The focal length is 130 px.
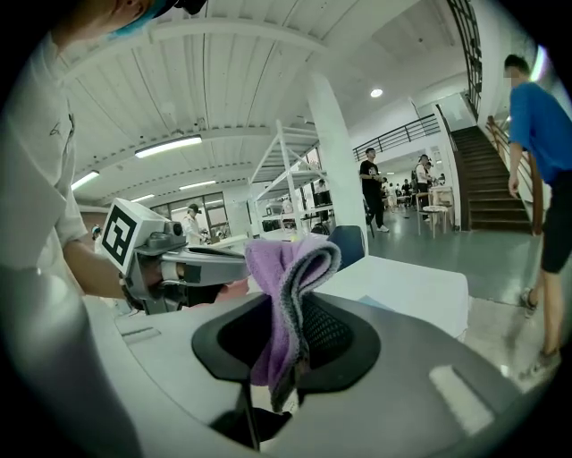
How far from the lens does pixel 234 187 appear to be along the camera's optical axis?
492.9cm

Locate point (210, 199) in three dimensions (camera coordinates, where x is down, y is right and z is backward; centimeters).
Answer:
(-104.1, -293.2, -468.9)

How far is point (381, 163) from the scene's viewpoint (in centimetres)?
477.3

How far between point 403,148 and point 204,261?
6.642 metres

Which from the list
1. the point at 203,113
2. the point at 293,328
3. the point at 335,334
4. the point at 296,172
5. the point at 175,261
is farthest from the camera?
the point at 203,113

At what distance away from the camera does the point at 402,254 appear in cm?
144.7

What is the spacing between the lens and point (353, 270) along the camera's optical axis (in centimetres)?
71.1

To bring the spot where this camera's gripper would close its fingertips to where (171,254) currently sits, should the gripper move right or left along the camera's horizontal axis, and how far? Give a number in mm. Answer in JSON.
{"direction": "left", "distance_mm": 121}

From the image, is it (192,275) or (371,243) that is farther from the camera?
(371,243)

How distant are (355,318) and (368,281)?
26.20 inches

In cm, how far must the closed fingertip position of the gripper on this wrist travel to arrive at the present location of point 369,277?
68.3

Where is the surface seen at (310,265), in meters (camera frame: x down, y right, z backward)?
(0.029, 0.017, -0.098)

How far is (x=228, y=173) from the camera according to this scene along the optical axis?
4.026 m

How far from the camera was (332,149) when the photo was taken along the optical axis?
46.72 inches

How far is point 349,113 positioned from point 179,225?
19.536ft

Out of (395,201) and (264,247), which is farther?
(395,201)

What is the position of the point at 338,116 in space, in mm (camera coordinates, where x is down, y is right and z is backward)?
(-1164, 539, -1151)

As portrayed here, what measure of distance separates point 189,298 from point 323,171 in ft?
5.008

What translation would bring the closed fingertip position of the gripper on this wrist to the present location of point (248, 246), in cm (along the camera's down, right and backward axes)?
(-3.6, -2.6, -0.3)

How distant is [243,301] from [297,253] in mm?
51

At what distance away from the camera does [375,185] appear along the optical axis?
243.0 cm

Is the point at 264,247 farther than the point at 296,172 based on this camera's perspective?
No

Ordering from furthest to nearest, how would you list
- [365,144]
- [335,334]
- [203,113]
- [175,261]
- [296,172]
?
[365,144] > [203,113] > [296,172] > [175,261] > [335,334]

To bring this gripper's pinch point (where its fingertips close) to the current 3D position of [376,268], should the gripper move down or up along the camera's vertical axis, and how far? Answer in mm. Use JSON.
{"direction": "down", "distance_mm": 185}

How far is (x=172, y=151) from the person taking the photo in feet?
7.153

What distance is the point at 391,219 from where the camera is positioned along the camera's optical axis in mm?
3152

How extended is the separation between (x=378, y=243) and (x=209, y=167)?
182.52 inches
